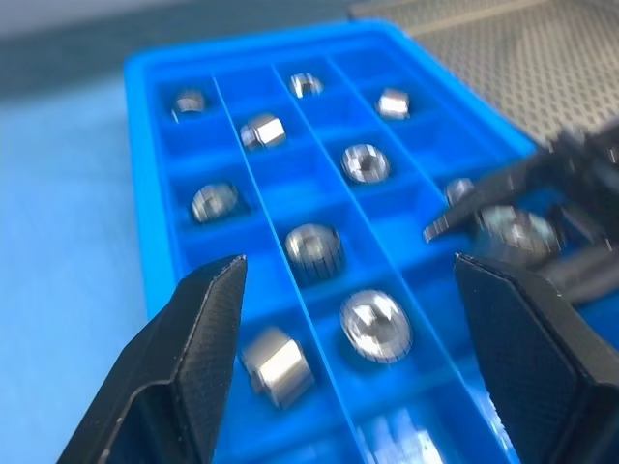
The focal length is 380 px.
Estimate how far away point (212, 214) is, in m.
0.233
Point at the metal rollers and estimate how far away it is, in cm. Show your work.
Location: (311, 251)
Edge pixels: (306, 224), (324, 279)
Size in pixels = sqrt((324 - 306)^2 + (279 - 224)^2) = 58 px
Actual size: about 3.5 cm
Distance from the camera = focal length * actual size / size in pixels = 380 * 3.5 / 58 = 22.9 cm
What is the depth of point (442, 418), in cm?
17.5
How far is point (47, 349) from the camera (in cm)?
21.8
